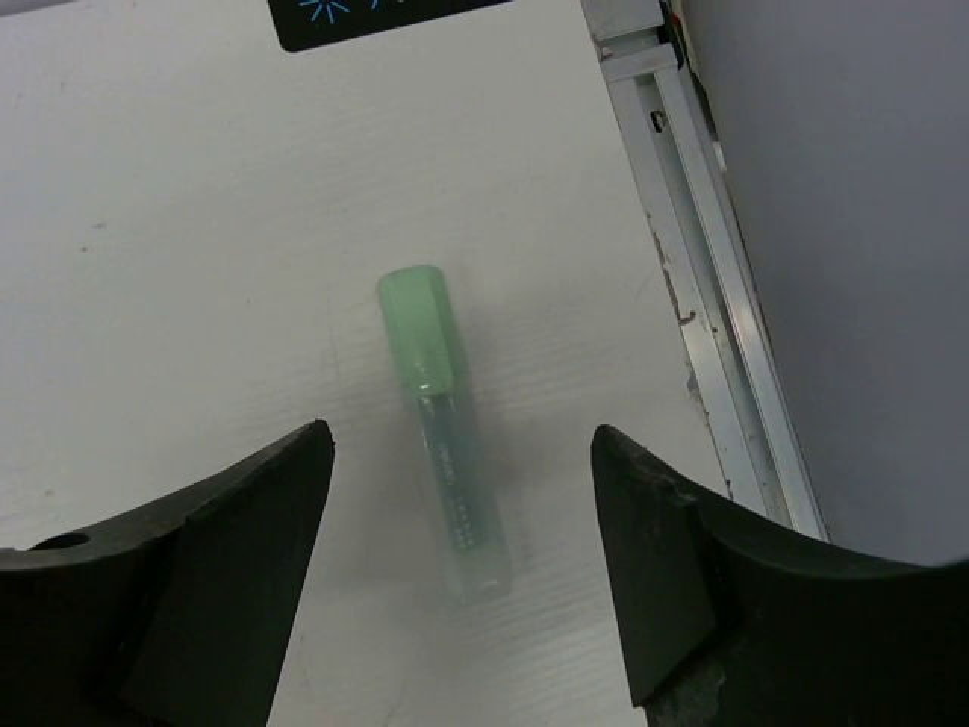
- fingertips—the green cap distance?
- About 6.8 cm
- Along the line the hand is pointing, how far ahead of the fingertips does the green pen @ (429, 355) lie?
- About 5.3 cm
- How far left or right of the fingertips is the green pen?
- Left 1.3 cm
